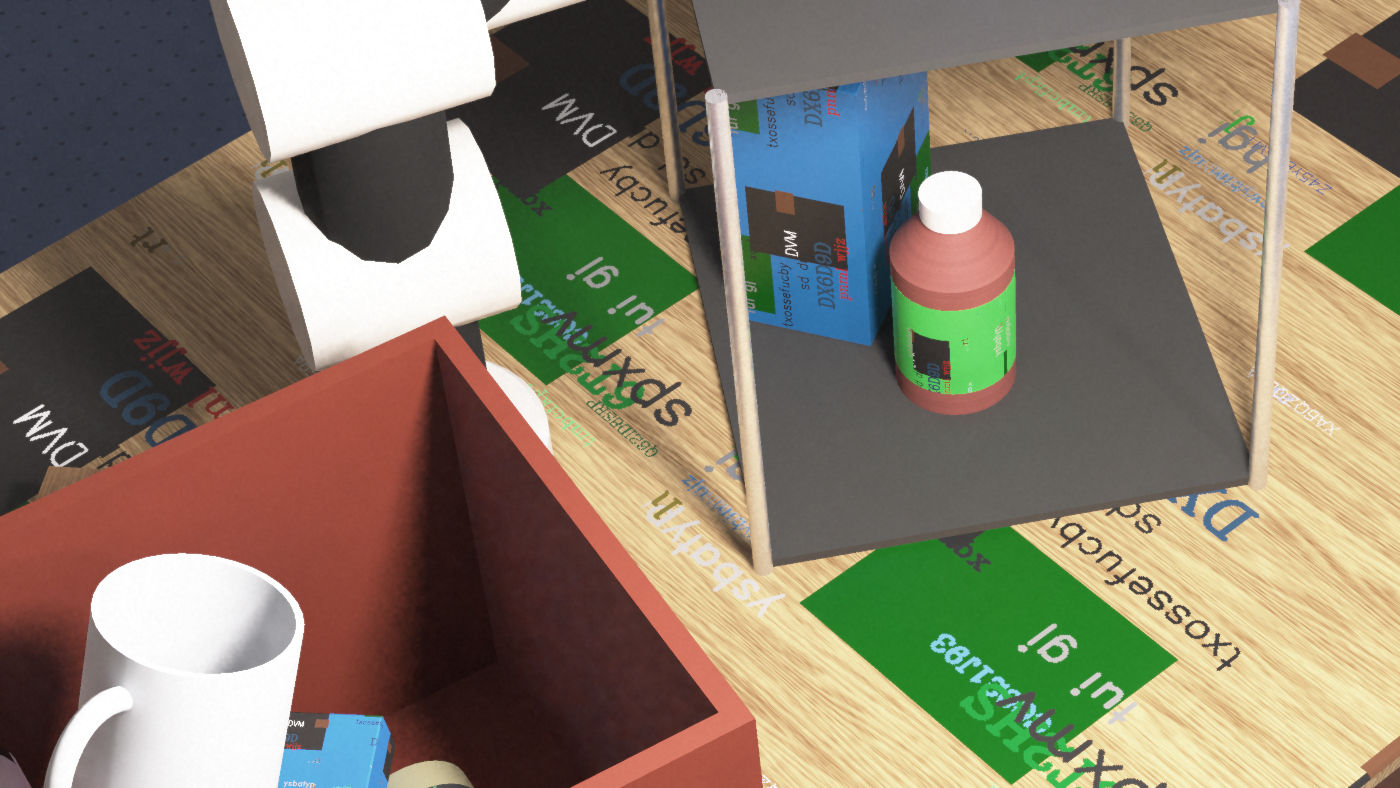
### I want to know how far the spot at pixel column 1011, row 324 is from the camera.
Around 1.60 m

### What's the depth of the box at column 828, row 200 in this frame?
Around 1.59 m

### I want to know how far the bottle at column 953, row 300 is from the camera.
Around 1.56 m

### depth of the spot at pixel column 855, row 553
Around 1.57 m

